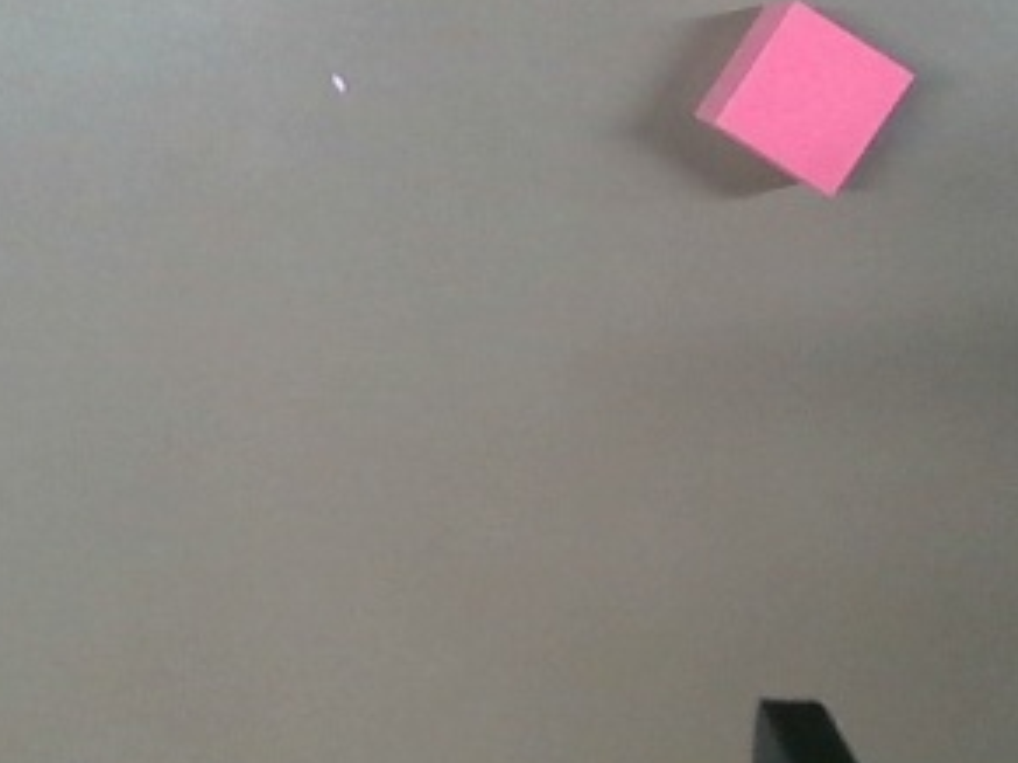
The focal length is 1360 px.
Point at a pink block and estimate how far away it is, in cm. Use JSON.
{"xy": [806, 92], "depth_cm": 55.8}
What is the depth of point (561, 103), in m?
0.625
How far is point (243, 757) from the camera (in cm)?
68.3
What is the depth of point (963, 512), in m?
0.652
